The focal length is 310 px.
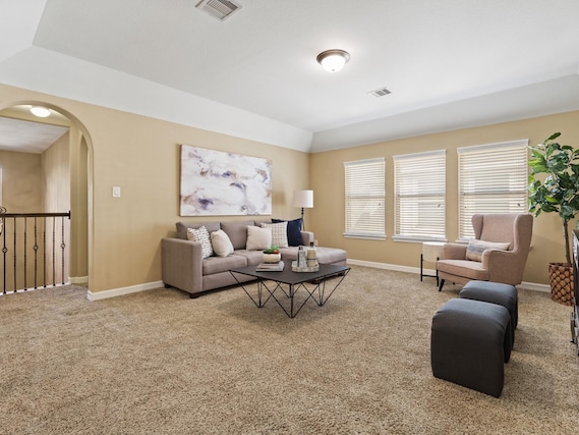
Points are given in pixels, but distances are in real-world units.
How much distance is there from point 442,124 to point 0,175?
941cm

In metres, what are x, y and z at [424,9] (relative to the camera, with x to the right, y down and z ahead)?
(1.10, -1.67, 2.44)

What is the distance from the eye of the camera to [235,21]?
267 cm

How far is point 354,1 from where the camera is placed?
237cm

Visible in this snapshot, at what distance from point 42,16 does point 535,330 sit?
5.06 meters

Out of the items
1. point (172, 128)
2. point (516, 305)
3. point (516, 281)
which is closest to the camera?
point (516, 305)

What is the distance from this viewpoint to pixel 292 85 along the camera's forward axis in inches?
158

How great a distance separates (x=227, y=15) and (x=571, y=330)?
3.94 m

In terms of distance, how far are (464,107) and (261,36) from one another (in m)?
3.21

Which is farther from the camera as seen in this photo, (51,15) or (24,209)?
(24,209)

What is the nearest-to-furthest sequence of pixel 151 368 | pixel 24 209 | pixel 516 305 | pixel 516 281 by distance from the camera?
pixel 151 368 → pixel 516 305 → pixel 516 281 → pixel 24 209

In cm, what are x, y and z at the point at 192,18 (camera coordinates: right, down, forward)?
(-82, -170, 265)

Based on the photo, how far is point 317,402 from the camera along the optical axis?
172cm

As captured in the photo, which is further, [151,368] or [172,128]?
[172,128]

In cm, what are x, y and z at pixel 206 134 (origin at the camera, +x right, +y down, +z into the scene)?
(-131, -129, 488)

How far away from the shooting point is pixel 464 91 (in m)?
4.09

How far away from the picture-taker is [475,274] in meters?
3.51

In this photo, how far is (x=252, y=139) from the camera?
18.1ft

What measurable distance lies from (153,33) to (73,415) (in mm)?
3006

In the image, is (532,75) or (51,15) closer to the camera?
(51,15)

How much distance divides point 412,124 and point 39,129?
6.47 metres

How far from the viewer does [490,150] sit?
438 centimetres

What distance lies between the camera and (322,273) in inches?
127
